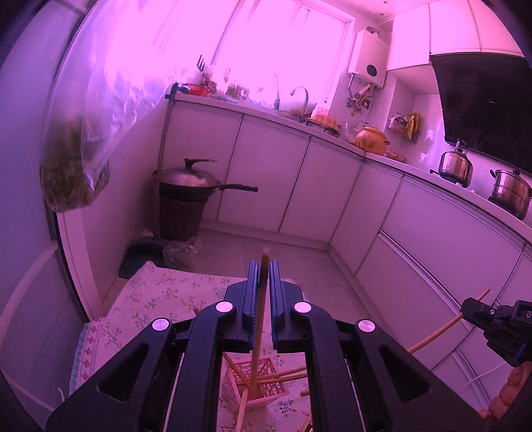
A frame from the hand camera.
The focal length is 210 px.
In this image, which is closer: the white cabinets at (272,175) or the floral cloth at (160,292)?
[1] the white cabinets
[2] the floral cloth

[2] the floral cloth

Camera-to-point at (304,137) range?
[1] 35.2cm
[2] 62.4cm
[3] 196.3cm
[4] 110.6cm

[4] 110.6cm

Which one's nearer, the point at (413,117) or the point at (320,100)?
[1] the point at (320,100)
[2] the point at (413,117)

[2] the point at (413,117)

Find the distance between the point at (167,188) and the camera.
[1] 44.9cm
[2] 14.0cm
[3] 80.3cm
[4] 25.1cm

[3] 80.3cm

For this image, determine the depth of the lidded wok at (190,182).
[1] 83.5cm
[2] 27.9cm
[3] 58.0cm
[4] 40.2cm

[1] 83.5cm

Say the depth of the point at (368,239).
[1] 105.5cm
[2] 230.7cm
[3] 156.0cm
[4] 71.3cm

[1] 105.5cm

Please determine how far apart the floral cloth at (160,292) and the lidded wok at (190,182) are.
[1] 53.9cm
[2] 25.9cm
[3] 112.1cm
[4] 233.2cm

[1] 53.9cm

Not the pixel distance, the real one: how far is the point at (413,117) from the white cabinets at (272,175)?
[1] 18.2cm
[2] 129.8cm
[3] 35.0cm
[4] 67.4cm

[2] 129.8cm

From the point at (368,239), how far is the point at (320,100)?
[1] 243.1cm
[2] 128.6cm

[2] 128.6cm

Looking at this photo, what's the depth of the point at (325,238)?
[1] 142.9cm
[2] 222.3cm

[1] 142.9cm

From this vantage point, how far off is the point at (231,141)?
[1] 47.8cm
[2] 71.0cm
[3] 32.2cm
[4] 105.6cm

[4] 105.6cm

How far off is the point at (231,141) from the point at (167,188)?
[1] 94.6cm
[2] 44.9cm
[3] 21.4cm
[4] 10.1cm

[2] 44.9cm

